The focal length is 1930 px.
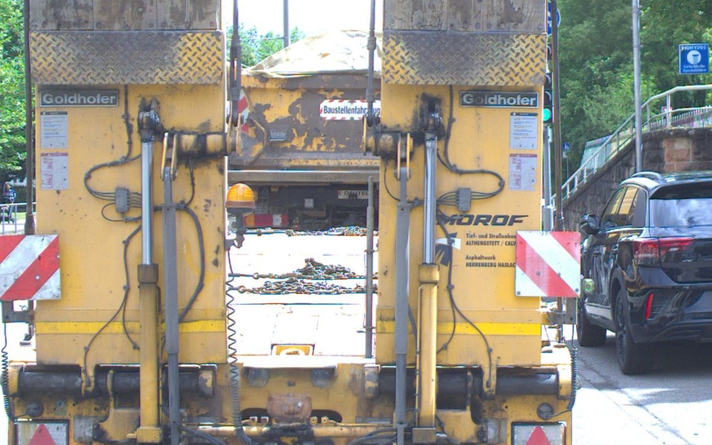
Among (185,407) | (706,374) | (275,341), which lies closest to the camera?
(185,407)

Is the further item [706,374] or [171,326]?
[706,374]

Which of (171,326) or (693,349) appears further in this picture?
(693,349)

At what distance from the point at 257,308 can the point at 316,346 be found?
1.15m

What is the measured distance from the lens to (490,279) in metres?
8.42

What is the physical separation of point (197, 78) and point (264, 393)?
4.69ft

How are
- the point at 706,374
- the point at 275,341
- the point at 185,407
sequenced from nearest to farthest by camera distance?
the point at 185,407 < the point at 275,341 < the point at 706,374

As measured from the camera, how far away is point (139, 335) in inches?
337

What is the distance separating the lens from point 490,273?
28.5 feet

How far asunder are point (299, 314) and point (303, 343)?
0.76m

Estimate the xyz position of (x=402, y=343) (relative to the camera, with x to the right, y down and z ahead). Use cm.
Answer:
(20, 53, 845)

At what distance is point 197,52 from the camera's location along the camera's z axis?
27.2 ft

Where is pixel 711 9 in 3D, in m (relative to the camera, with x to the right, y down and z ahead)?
(4.60, -2.73, 24.85)

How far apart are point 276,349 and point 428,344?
0.90 meters

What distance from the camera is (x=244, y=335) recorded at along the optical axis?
27.8 ft

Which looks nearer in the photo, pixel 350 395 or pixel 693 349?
pixel 350 395

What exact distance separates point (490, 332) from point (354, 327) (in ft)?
3.29

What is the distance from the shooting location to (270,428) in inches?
337

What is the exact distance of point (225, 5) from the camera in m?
8.21

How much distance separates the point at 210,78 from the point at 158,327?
3.56 feet

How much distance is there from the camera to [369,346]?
29.4 feet

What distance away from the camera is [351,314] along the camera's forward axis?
32.1ft

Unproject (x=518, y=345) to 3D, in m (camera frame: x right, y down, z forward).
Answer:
(0.71, 0.53, 8.41)
